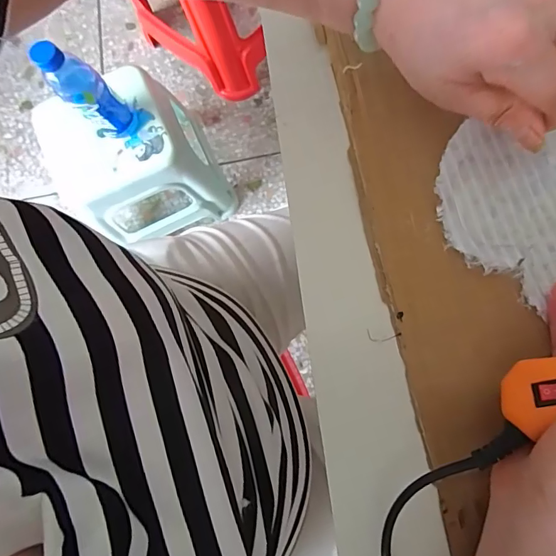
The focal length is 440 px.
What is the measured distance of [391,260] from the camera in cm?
24.4

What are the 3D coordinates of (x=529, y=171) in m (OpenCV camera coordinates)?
(0.145, -0.062, 0.232)

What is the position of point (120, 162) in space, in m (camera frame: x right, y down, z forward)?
(-0.291, -0.223, 0.881)

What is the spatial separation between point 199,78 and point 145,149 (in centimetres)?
43.5

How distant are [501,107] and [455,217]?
0.062 meters

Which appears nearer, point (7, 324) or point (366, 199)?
point (7, 324)

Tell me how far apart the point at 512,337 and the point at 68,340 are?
20.8 cm

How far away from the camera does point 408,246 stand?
24.2 cm

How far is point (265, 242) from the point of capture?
1.568 feet

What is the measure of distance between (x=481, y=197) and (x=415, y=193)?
0.124ft

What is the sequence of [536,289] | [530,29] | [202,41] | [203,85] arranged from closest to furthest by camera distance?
1. [530,29]
2. [536,289]
3. [202,41]
4. [203,85]

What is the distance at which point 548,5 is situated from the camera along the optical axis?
16.6 cm

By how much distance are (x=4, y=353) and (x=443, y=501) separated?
0.678ft

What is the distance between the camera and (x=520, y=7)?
0.167 meters

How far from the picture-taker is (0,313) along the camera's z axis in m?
0.171

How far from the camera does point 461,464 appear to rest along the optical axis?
0.641 ft

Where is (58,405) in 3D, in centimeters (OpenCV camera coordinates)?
(-8.1, 4.7, 18.2)

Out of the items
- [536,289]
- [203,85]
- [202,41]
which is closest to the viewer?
[536,289]

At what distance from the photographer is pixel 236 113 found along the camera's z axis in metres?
1.165

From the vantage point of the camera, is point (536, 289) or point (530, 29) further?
point (536, 289)

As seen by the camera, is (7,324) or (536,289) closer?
(7,324)

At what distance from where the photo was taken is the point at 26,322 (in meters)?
0.173

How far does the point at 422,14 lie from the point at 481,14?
2.8 cm
